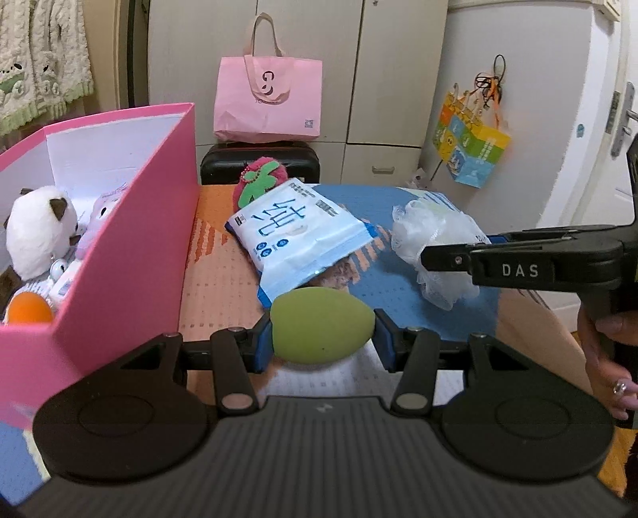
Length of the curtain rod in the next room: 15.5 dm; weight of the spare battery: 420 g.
Which object lies further away from the lens, the green sponge @ 321,323 or the surface at 481,114? The surface at 481,114
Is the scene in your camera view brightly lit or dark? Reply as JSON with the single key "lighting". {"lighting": "brightly lit"}
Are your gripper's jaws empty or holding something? Holding something
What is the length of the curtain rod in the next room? The curtain rod in the next room is 15.5 dm long.
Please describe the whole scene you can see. A black gripper holds a green, rounded object above a surface with a patterned cover in blue, orange and white. Around it are a pink box with plush toys, a white and blue packet and some crumpled clear plastic, and another black gripper device held by a hand comes in from the right. Pale cabinets, a pink tote bag and colourful bags hanging on a wall are in the background.
